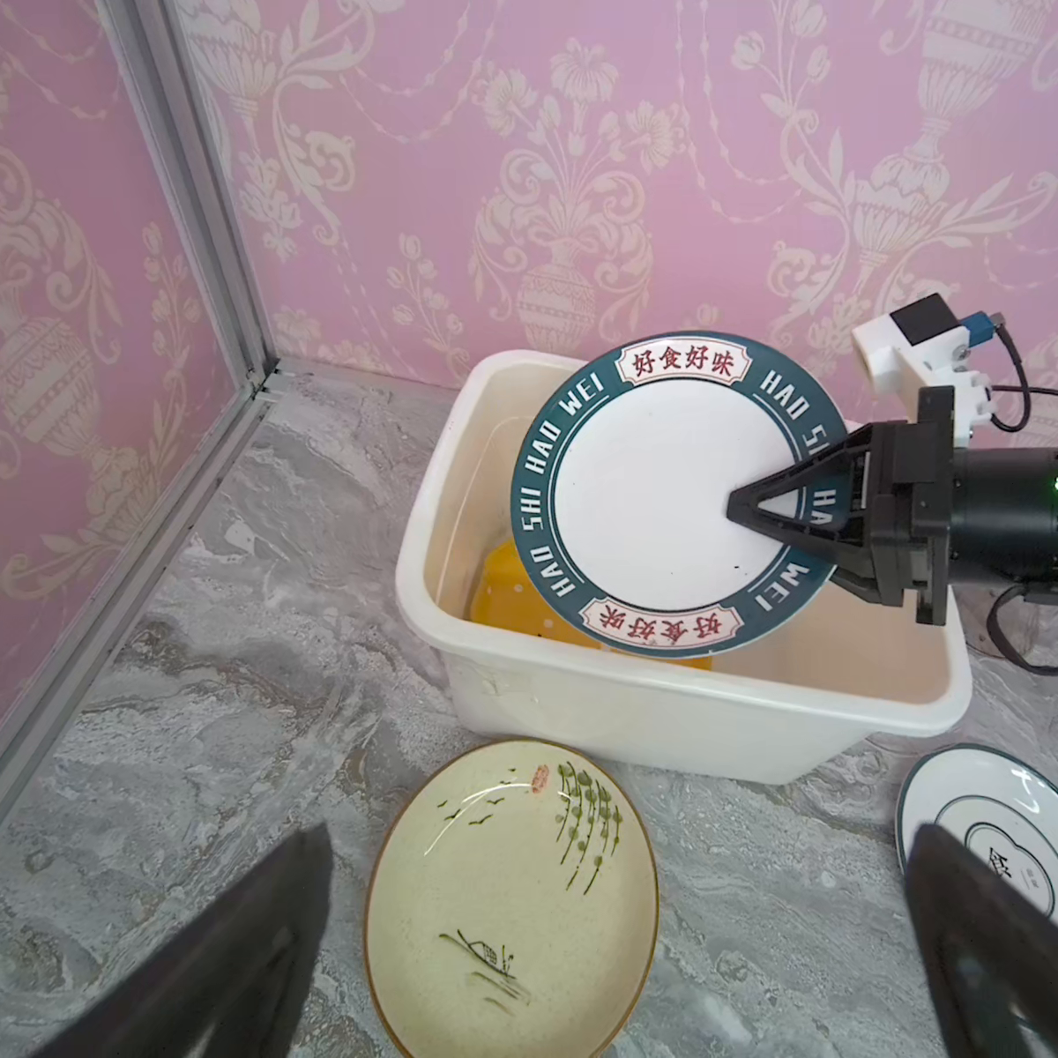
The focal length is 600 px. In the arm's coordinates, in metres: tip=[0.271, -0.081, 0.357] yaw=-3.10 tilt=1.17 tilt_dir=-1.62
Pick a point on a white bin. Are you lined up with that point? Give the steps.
White bin: pixel (615, 718)
Where the gripper would land if it went straight down: (494, 1001)
Offset right in the picture ≈ 0.056 m
Offset up in the picture ≈ 0.129 m
Picture right, in the arm's axes = (cos(yaw), sin(yaw)) = (cos(-3.10), sin(-3.10)) = (-0.999, -0.042)
Picture up, in the arm's axes = (-sin(yaw), cos(yaw)) = (0.042, -0.999)
Move = offset right * picture right + offset up * picture up = 0.056 * (-0.999, -0.042) + 0.129 * (0.042, -0.999) = (-0.051, -0.131) m
Target = tip + move = (0.271, -0.081) + (-0.051, -0.131) = (0.220, -0.212) m
Distance to move = sqrt((-0.051)^2 + (-0.131)^2) = 0.141 m
Lined up (within 0.02 m)? 0.141 >= 0.02, so no
